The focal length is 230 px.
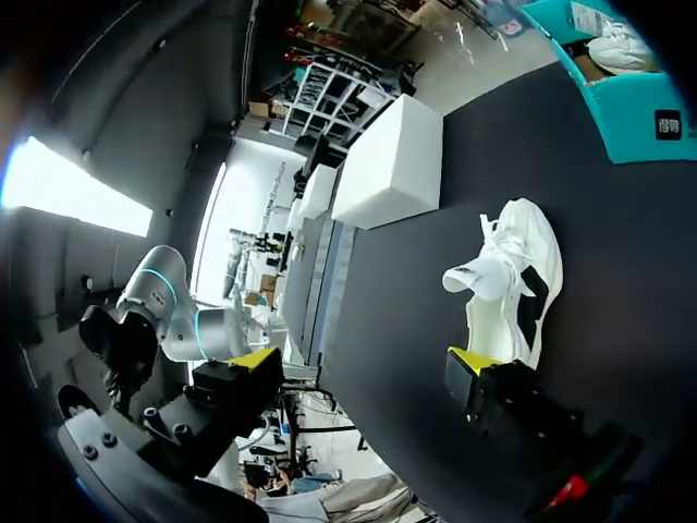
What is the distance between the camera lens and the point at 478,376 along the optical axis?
75 millimetres

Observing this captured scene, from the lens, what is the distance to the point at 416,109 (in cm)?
48.1

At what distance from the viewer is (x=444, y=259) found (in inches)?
18.20

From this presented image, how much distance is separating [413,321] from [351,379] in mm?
368

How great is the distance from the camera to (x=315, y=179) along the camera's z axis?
144.9 centimetres

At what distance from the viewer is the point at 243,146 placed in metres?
3.890

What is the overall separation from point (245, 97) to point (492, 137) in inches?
204.80

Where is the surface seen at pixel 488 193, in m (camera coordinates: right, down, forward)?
(0.239, -0.145, 0.380)

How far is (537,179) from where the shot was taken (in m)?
0.281

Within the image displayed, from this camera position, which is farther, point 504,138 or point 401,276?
point 401,276

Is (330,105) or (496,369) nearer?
(496,369)

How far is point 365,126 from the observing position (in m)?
3.705

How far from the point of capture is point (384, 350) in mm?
587

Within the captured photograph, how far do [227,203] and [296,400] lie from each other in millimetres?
4320

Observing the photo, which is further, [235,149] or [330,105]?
[235,149]

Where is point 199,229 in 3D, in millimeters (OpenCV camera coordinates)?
(-3262, -768, 3618)

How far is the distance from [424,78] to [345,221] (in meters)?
2.882
